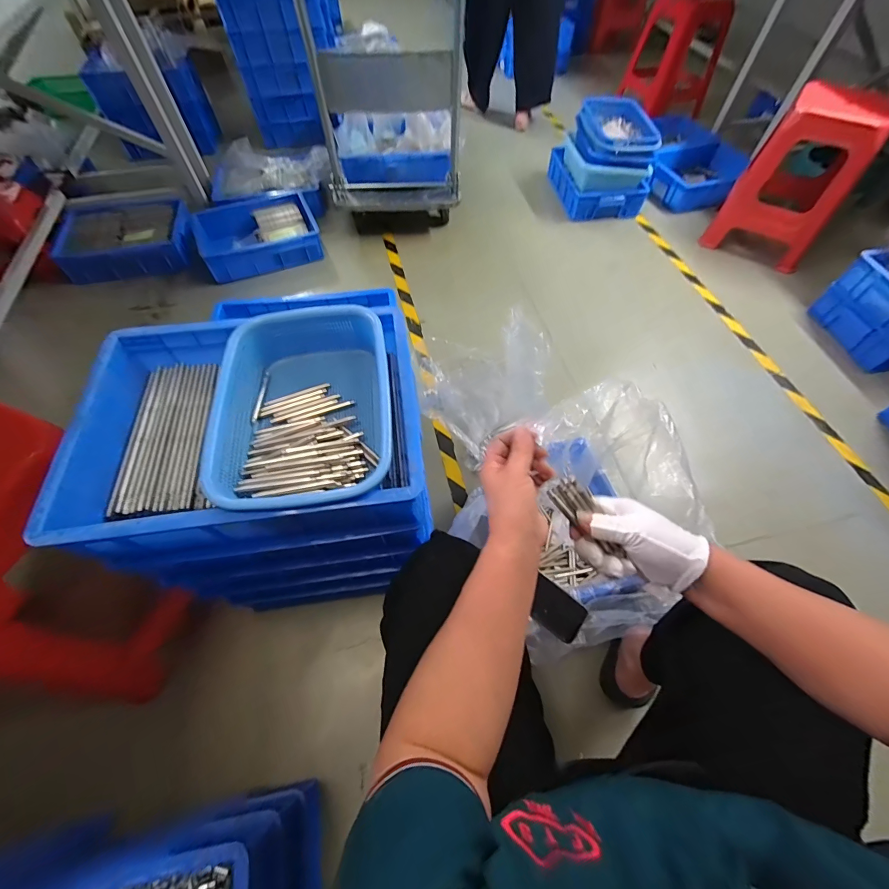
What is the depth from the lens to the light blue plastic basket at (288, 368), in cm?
50.0
